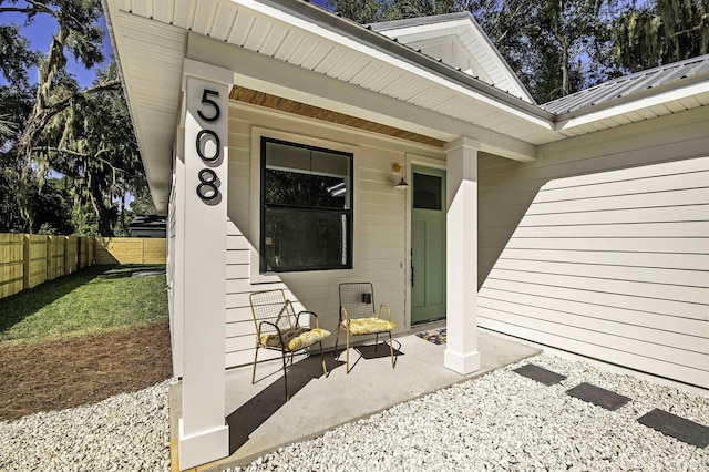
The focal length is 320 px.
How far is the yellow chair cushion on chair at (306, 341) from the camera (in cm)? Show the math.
Edges: (288, 348), (327, 330)
Real size ≈ 37.3 cm
Size in the image = √((327 - 288)² + (348 - 330)²) = 43 px
Depth = focal length × real size / size in the image = 320 × 37.3 / 43 = 277.6 cm
